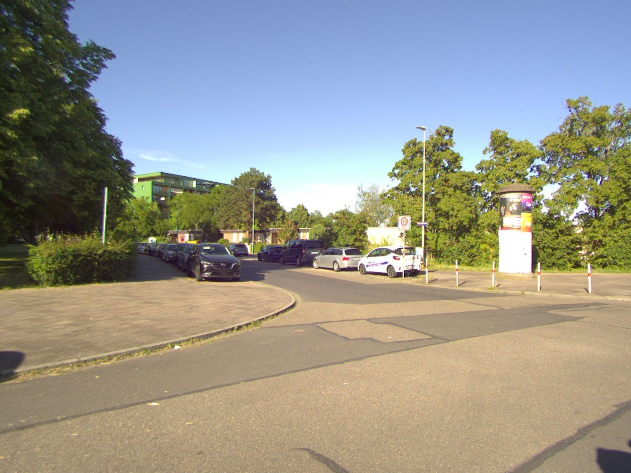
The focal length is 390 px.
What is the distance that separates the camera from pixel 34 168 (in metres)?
13.0

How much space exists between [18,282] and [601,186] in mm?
27559

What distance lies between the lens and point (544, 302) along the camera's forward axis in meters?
10.6

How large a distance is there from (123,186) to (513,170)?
24.2 metres

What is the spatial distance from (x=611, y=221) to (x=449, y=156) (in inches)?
389

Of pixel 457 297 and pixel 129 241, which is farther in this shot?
pixel 129 241

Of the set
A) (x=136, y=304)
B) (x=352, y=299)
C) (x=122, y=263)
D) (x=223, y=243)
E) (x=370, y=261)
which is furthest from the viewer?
(x=223, y=243)

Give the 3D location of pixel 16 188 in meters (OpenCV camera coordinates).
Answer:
(-10.63, -1.66, 13.61)

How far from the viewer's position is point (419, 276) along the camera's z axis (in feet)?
58.2

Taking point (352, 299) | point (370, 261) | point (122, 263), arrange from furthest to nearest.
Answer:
point (370, 261)
point (122, 263)
point (352, 299)

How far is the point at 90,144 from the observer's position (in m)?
16.6

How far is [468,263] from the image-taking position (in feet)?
78.8

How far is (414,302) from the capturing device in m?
10.1

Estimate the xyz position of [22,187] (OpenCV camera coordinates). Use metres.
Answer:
(-9.60, -1.54, 12.60)

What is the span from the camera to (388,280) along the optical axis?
53.3ft

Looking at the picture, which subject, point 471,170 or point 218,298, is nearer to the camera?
point 218,298

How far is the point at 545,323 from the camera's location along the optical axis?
7.83 m

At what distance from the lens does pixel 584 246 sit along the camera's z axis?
24062 mm

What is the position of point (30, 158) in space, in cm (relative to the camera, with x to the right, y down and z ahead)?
(-887, -233, 1194)

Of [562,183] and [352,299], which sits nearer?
[352,299]

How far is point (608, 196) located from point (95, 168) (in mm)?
26456

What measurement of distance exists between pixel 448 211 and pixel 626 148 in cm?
1037

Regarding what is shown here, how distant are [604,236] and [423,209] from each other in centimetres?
1022
